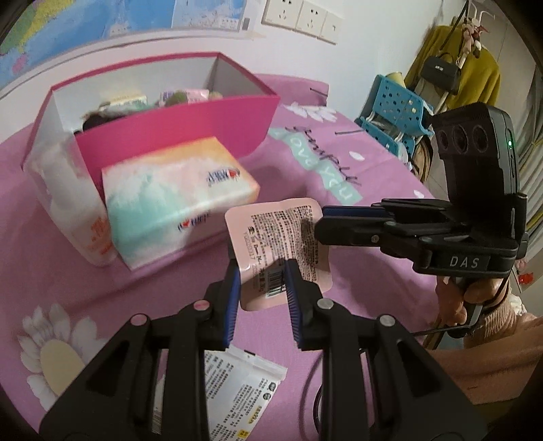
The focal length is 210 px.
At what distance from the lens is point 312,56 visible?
41.1 cm

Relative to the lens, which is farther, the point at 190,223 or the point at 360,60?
the point at 360,60

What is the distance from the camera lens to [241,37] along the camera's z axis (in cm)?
29.4

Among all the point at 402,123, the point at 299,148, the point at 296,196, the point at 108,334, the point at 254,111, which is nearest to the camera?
the point at 108,334

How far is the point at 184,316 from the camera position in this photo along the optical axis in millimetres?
69

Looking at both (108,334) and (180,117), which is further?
(180,117)

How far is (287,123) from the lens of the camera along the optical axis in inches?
14.52

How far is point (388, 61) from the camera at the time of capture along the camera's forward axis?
554 mm

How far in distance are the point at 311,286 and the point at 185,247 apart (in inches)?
4.76

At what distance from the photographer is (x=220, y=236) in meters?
0.192

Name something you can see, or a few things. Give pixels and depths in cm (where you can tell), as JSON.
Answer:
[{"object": "mustard garment", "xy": [475, 74]}, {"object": "open pink box", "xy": [176, 125], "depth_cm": 16.8}, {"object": "black handbag", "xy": [439, 73]}, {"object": "blue perforated rack", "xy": [393, 101], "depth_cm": 60.8}, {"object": "pink bedspread", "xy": [339, 176], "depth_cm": 29.8}, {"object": "flat pink sachet", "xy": [278, 251], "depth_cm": 12.7}]

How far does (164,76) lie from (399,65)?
96.1 centimetres

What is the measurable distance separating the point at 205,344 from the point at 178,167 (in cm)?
13.8

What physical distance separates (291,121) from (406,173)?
281 mm

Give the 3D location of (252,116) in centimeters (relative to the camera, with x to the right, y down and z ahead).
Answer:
(-1.2, -11.1, 21.9)

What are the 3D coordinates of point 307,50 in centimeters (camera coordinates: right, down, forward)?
(10.9, -40.0, 38.8)

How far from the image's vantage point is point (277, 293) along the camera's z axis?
12.7 cm

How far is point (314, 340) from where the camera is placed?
0.065 meters
